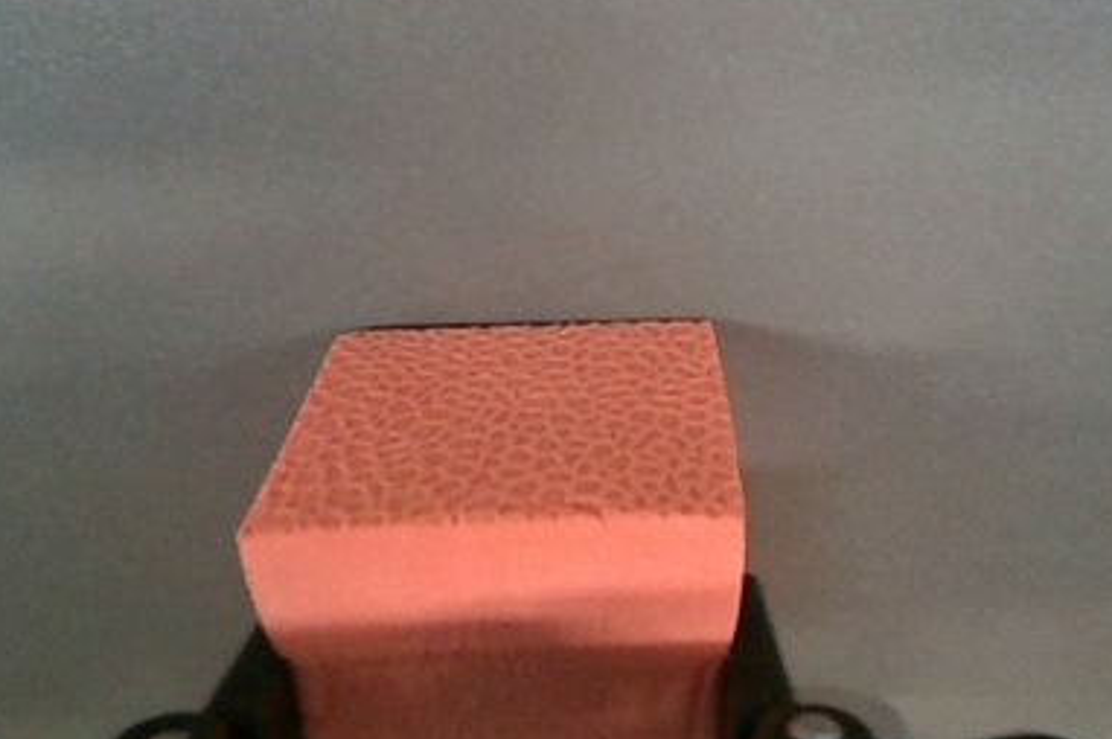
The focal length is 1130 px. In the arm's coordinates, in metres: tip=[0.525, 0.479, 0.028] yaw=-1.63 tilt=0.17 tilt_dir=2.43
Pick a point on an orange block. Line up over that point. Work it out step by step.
Orange block: pixel (502, 519)
Where the gripper would land: (521, 626)
Error right in the image ≈ 0.003 m
Error up in the image ≈ 0.033 m
Image right, in the arm's axes = (cos(yaw), sin(yaw)) = (cos(-1.63), sin(-1.63)) = (-0.059, -0.998)
Image up, in the arm's axes = (-sin(yaw), cos(yaw)) = (0.998, -0.059)
Move = error right × image right + error up × image up = 0.003 × (-0.059, -0.998) + 0.033 × (0.998, -0.059) = (0.033, -0.005) m
Goal = tip + move = (0.525, 0.479) + (0.033, -0.005) = (0.558, 0.474) m
Length of the move = √(0.033² + (-0.005)²) = 0.033 m
Lined up before moving (within 0.02 m)? 0.033 ≥ 0.02, so no
